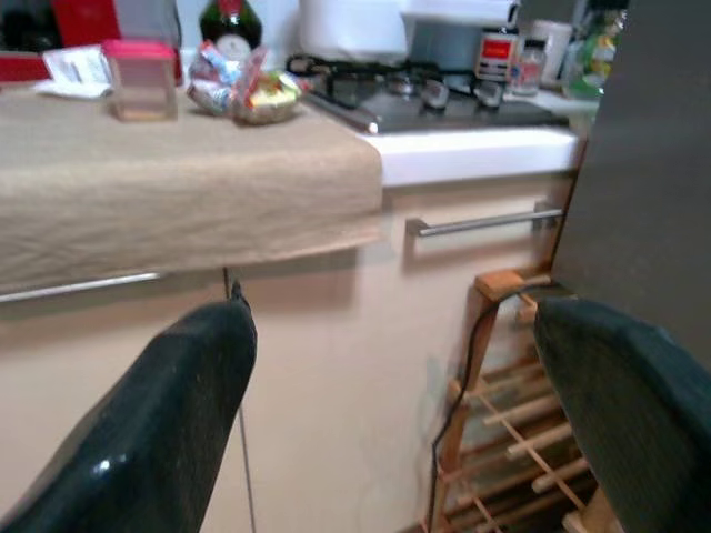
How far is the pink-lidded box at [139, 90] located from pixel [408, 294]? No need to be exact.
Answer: Around 339 mm.
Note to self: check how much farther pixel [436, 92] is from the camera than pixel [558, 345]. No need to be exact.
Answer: Around 389 mm.
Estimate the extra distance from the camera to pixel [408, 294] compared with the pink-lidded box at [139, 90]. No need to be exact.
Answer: Around 97 mm.
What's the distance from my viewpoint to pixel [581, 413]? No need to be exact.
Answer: Around 84 mm.
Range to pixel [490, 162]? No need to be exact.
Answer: Around 452 mm.
